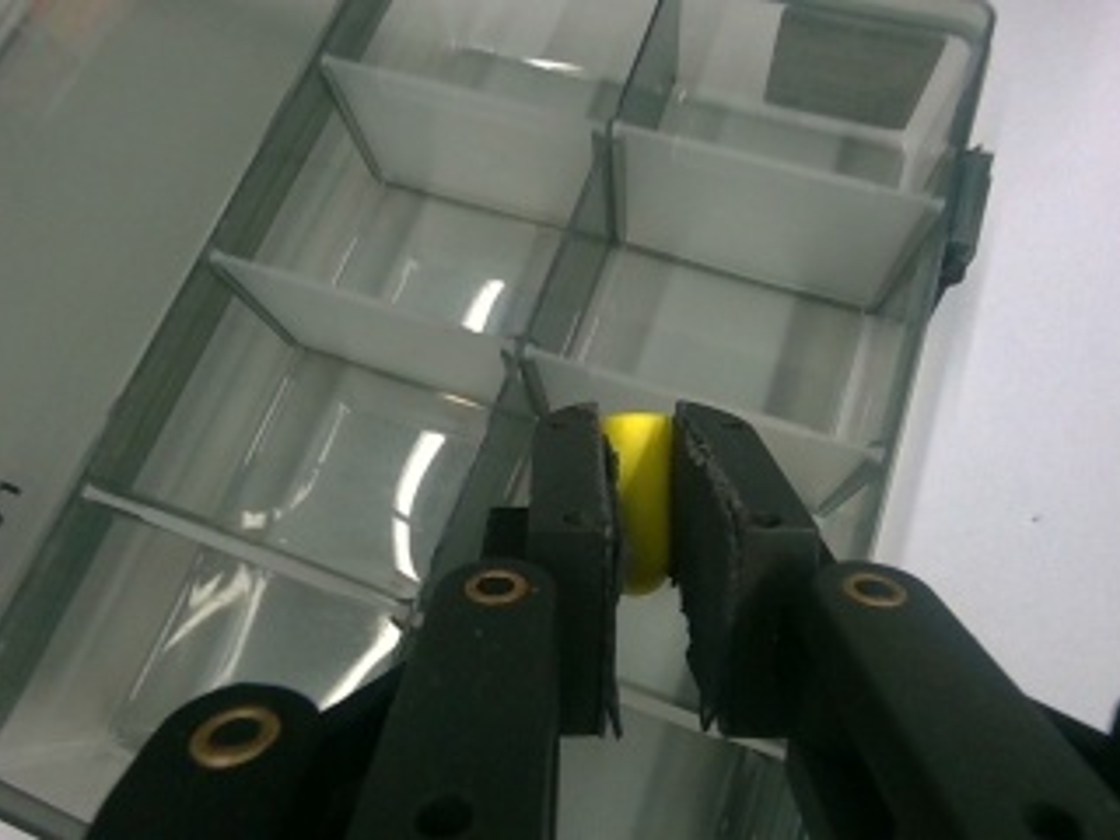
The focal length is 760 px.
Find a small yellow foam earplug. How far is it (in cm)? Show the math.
Location: (638, 432)
Opposite edges: (637, 414), (637, 593)
Span in the image = 593 - 414 = 179 px
True span ≈ 2.1 cm
Distance from the camera = focal length * true span / span in the image = 760 * 2.1 / 179 = 8.9 cm
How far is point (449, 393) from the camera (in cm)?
17.0
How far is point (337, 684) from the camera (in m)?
0.153
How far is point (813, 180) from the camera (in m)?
0.135
